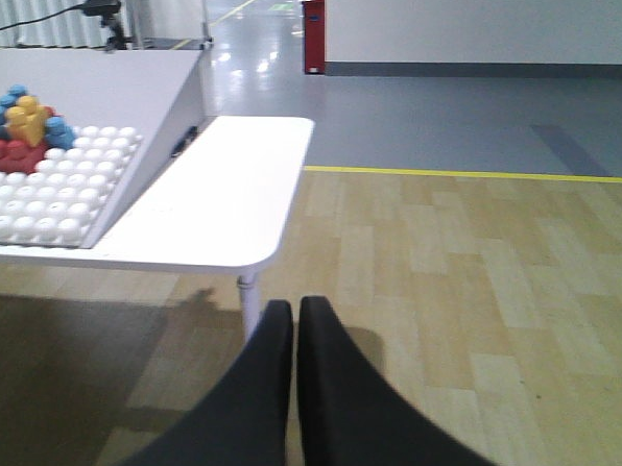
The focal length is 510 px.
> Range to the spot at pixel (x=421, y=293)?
1.64 metres
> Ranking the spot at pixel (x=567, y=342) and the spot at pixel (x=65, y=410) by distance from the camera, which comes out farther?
the spot at pixel (x=567, y=342)
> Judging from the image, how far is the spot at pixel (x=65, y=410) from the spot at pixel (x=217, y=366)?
0.37 metres
